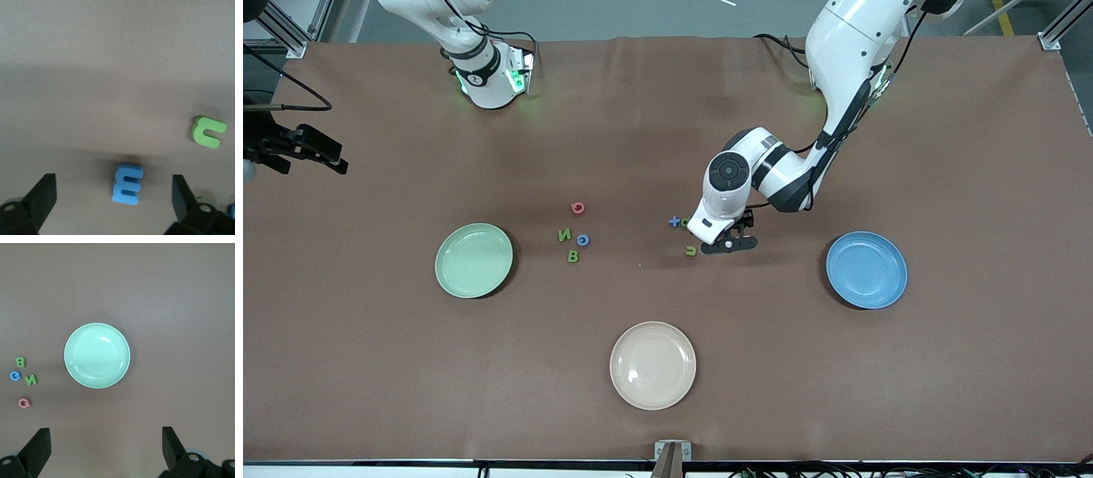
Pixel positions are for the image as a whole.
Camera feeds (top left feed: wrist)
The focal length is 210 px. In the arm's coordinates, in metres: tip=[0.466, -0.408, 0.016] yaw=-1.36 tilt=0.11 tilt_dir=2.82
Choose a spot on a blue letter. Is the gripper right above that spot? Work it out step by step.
Blue letter: pixel (127, 182)
Going straight down, the gripper lands at: (116, 174)
Error right in the picture ≈ 0.010 m
Error up in the picture ≈ -0.007 m
Picture right, in the arm's axes = (cos(yaw), sin(yaw)) = (cos(-1.36), sin(-1.36)) = (0.209, -0.978)
Picture up, in the arm's axes = (-sin(yaw), cos(yaw)) = (0.978, 0.209)
Move = error right × picture right + error up × picture up = 0.010 × (0.209, -0.978) + (-0.007) × (0.978, 0.209) = (-0.005, -0.011) m
New position = tip + move = (0.466, -0.408) + (-0.005, -0.011) = (0.461, -0.419) m
Length of the move = √((-0.005)² + (-0.011)²) = 0.012 m
Lined up (within 0.02 m)? 0.012 < 0.02, so yes
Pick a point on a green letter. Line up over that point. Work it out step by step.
Green letter: pixel (200, 133)
Going straight down, the gripper lands at: (116, 174)
Error right in the picture ≈ 0.070 m
Error up in the picture ≈ 0.039 m
Picture right, in the arm's axes = (cos(yaw), sin(yaw)) = (cos(-1.36), sin(-1.36)) = (0.209, -0.978)
Picture up, in the arm's axes = (-sin(yaw), cos(yaw)) = (0.978, 0.209)
Move = error right × picture right + error up × picture up = 0.070 × (0.209, -0.978) + 0.039 × (0.978, 0.209) = (0.053, -0.060) m
New position = tip + move = (0.466, -0.408) + (0.053, -0.060) = (0.519, -0.468) m
Length of the move = √(0.053² + (-0.060)²) = 0.080 m
Lined up to begin with (within 0.02 m)? 0.080 ≥ 0.02, so no
